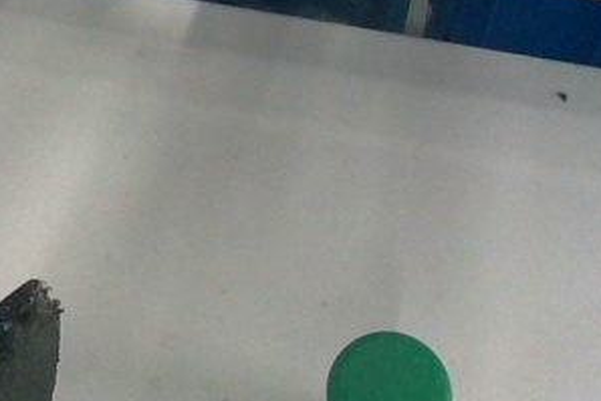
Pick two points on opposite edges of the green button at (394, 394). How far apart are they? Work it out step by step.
Real size ~ 3.7 cm
Edge pixels: (327, 394), (450, 394)
Size in the image = 450 - 327 = 123 px
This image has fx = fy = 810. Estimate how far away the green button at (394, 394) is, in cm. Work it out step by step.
Depth = focal length * real size / size in the image = 810 * 3.7 / 123 = 24.4 cm
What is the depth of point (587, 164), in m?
0.395
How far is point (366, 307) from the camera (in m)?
0.342
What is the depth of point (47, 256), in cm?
35.3
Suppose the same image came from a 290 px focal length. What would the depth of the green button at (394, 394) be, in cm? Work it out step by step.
Depth = focal length * real size / size in the image = 290 * 3.7 / 123 = 8.7 cm
